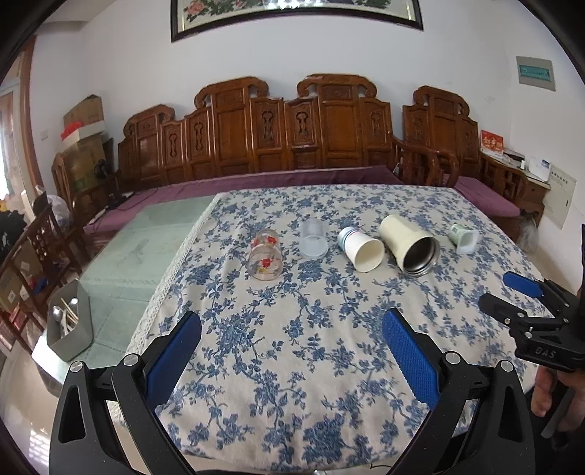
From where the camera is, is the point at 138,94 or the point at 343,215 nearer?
the point at 343,215

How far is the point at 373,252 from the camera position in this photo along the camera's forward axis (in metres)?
0.416

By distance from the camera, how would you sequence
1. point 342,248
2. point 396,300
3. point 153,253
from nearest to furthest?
point 396,300 < point 342,248 < point 153,253

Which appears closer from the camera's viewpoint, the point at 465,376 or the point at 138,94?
the point at 465,376

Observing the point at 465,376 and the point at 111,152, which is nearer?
the point at 465,376

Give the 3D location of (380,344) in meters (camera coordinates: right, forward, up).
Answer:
(0.131, 0.295, -0.143)

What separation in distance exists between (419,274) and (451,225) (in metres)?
0.288

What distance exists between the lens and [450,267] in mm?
406

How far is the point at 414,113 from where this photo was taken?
3.862ft

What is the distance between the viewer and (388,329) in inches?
4.22

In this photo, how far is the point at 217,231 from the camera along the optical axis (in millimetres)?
593

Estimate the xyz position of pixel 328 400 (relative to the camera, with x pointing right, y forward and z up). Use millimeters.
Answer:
(46, 235, -193)

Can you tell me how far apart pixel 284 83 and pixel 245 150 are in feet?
1.755

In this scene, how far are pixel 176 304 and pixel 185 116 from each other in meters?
1.467

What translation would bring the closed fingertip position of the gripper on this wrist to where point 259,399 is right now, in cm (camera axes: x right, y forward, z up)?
(-4.3, 11.1, -16.1)

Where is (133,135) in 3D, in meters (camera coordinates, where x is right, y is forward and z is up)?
(-1.267, 1.294, 0.907)

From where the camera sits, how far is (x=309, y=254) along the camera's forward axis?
467 millimetres

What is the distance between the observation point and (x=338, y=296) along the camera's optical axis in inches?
15.03

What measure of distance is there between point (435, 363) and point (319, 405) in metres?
0.227

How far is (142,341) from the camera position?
30.6cm

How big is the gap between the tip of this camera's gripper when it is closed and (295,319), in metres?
0.231

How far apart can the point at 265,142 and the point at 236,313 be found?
125.6 cm

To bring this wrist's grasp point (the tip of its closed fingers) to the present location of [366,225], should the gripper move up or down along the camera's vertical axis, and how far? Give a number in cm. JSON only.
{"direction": "up", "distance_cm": 9.4}

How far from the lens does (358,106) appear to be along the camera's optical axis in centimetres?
120.0

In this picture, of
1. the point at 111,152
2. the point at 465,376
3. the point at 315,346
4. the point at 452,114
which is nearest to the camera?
the point at 465,376

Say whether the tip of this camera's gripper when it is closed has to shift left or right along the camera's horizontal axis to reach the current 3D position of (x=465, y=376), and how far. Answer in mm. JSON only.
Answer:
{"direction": "right", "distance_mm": 62}

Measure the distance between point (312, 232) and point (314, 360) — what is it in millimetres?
253
